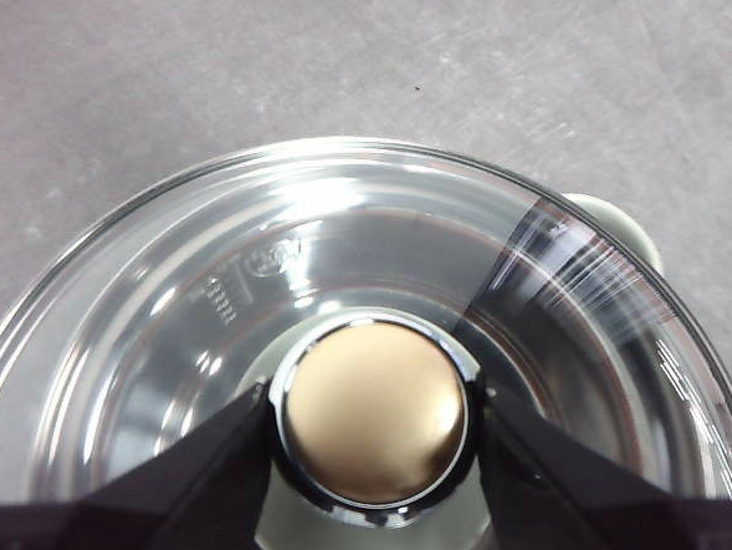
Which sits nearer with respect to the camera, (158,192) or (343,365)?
(343,365)

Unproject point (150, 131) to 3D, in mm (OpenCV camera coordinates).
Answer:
(-158, -106, 421)

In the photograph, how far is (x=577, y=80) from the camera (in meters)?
0.453

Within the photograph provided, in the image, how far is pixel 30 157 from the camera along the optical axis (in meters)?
0.410

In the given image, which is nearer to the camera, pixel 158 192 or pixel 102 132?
pixel 158 192

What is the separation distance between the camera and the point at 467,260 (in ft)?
0.633

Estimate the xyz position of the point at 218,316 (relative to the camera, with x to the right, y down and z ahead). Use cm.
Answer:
(-4.9, 1.4, 18.8)

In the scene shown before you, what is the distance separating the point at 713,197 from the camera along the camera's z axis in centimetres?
41.4

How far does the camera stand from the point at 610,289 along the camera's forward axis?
0.174 metres

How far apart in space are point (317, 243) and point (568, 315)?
86 millimetres

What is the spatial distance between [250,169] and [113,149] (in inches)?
10.69

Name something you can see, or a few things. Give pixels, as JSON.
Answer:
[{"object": "lid glass", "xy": [179, 342]}]

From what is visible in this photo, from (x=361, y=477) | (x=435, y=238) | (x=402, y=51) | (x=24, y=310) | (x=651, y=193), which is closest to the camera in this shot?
(x=361, y=477)

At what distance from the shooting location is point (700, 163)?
1.395ft

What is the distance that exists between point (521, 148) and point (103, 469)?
1.172 ft

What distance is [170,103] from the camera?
1.416 ft

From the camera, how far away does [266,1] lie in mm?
478

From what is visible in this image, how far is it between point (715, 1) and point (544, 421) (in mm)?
549
